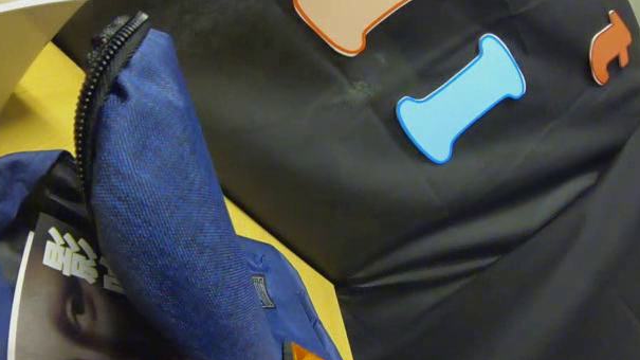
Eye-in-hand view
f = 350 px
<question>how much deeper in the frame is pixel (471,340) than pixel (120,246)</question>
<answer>Approx. 721 millimeters</answer>
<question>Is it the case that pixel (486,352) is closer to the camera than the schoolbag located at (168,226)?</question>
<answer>No</answer>
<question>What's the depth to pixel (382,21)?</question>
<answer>Approx. 491 millimeters</answer>
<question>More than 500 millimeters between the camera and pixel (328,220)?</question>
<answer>Yes</answer>
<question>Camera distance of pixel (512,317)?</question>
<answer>Approx. 770 millimeters</answer>
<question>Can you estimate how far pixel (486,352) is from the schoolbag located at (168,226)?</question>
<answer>Approx. 992 millimeters</answer>
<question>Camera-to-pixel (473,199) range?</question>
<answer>Approx. 733 millimeters</answer>
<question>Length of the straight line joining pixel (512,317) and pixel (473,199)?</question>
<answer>Approx. 424 millimeters</answer>
